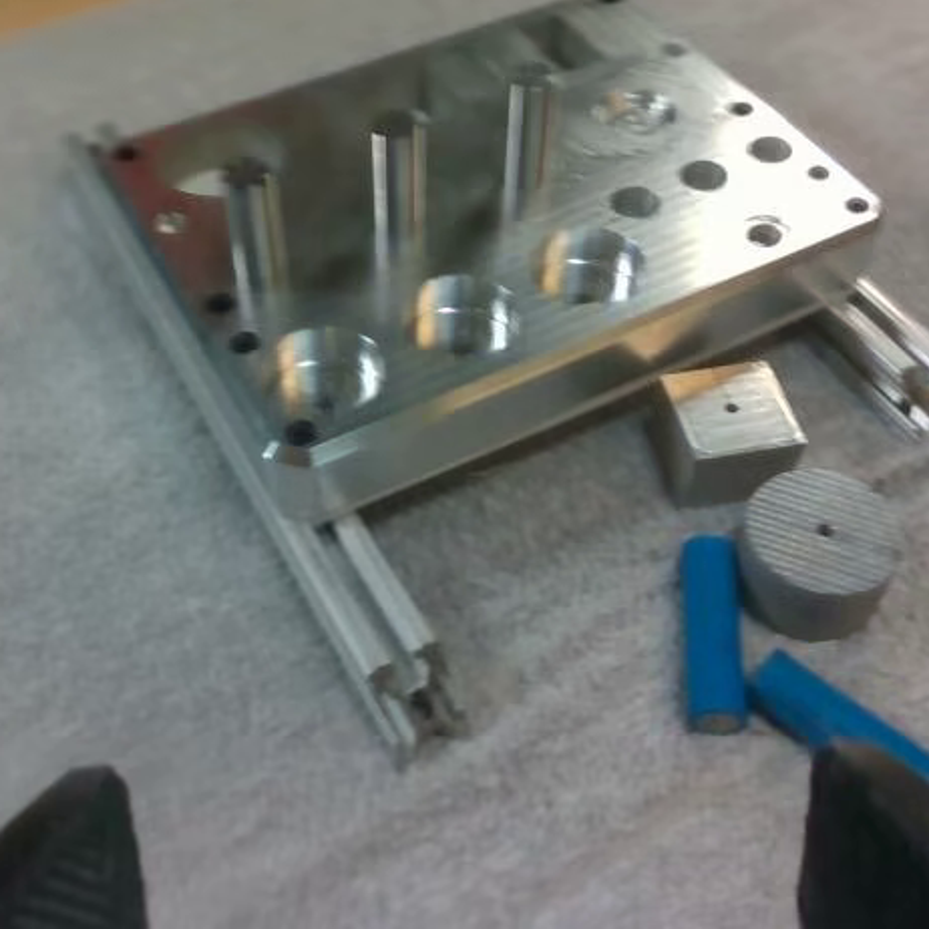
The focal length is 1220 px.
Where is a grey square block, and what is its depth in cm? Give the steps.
Location: (726, 431)
Opposite edges: (653, 444), (796, 424)
Size in pixels = sqrt((796 - 653)^2 + (444 - 424)^2) = 144 px
Real size: about 5.0 cm
Distance = focal length * real size / size in pixels = 1220 * 5.0 / 144 = 42.4 cm
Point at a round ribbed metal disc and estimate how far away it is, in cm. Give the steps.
Location: (821, 541)
Opposite edges: (797, 635), (837, 473)
Size in pixels = sqrt((837 - 797)^2 + (635 - 473)^2) = 167 px
Real size: about 5.6 cm
Distance = focal length * real size / size in pixels = 1220 * 5.6 / 167 = 40.9 cm
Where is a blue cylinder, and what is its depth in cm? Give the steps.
Location: (708, 568)
Opposite edges: (708, 537), (718, 733)
Size in pixels = sqrt((718 - 708)^2 + (733 - 537)^2) = 196 px
Real size: about 6.6 cm
Distance = focal length * real size / size in pixels = 1220 * 6.6 / 196 = 41.1 cm
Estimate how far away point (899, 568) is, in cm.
41.9
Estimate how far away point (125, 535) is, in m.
0.43
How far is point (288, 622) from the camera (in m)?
0.41
